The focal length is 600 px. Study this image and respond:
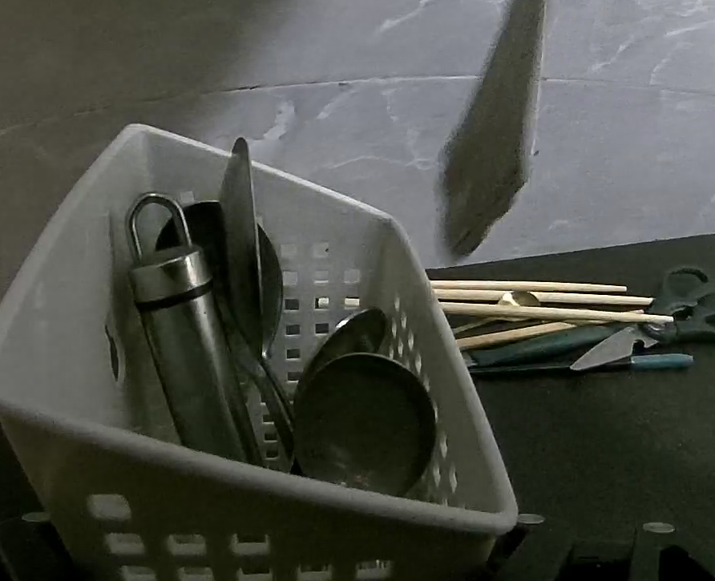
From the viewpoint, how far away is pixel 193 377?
13.6cm

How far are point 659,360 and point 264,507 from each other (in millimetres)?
339

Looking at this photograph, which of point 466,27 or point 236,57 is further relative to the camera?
point 466,27

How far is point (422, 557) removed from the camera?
8.9cm

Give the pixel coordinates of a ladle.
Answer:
(365, 421)

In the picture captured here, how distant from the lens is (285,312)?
18.5 cm

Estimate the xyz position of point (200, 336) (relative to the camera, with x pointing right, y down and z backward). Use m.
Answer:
(-0.036, 0.011, -0.136)

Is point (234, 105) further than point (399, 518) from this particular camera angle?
Yes

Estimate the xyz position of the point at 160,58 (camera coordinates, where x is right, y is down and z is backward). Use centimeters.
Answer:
(-10.7, -13.3, -30.7)

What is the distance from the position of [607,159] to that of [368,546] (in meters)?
0.437

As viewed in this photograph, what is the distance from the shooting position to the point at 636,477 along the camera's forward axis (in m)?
0.275

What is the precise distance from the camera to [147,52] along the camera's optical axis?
0.995 feet

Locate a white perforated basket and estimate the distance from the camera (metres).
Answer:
[196,501], 0.079 metres

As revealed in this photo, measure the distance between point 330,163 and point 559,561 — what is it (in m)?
0.321

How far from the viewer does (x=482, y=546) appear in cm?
9.0

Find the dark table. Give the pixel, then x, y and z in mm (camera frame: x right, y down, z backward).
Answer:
[678, 460], at (178, 87, -284)

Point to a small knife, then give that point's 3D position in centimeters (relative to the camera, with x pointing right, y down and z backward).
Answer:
(622, 347), at (16.9, 3.3, -35.5)

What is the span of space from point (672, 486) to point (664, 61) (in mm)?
332

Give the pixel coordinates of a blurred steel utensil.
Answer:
(509, 60)

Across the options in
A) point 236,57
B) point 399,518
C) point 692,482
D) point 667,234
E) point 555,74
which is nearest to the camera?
point 399,518

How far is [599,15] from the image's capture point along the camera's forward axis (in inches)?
14.96

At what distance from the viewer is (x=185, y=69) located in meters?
0.316
